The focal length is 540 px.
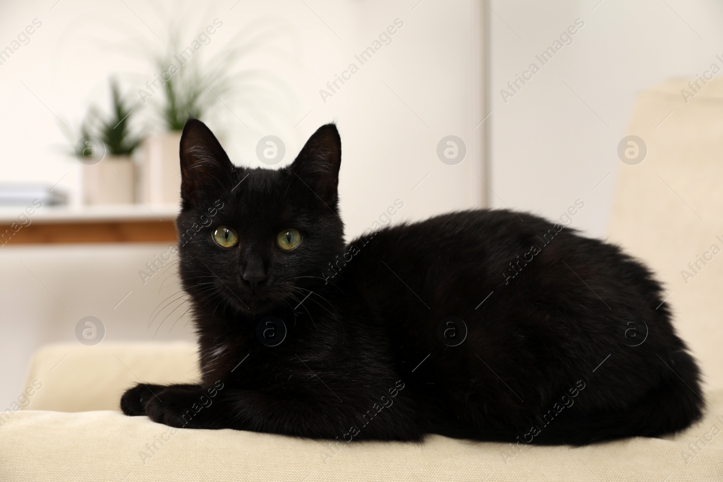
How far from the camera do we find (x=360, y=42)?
2705 mm

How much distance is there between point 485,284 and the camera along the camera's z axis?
1.03m

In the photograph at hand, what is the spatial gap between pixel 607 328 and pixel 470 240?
0.30 meters

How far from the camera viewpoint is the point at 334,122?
113 cm

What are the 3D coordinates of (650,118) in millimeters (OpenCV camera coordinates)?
(975, -415, 1831)

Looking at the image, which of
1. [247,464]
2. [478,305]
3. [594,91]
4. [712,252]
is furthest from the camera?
[594,91]

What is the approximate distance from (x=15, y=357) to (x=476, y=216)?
8.47 feet

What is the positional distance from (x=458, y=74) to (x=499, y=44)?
9.4 inches

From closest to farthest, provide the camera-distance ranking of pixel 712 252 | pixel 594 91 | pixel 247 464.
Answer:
pixel 247 464
pixel 712 252
pixel 594 91

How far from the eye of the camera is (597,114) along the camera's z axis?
8.44 ft

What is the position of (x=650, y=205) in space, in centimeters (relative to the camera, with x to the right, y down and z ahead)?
(94, -12, 177)

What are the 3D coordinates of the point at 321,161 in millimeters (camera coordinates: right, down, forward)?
(-79, -157, 1078)

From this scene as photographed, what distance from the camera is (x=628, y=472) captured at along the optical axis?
84 cm

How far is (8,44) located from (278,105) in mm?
1314

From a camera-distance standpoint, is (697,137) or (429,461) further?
(697,137)

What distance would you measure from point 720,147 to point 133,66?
2474 millimetres

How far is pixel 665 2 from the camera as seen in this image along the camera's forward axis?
2350 mm

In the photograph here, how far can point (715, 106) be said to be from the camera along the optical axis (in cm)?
169

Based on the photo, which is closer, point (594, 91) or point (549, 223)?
point (549, 223)

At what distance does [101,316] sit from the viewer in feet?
8.90

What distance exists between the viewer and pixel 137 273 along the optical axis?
2746 millimetres

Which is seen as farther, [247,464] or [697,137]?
[697,137]

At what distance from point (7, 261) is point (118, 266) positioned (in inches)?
21.9
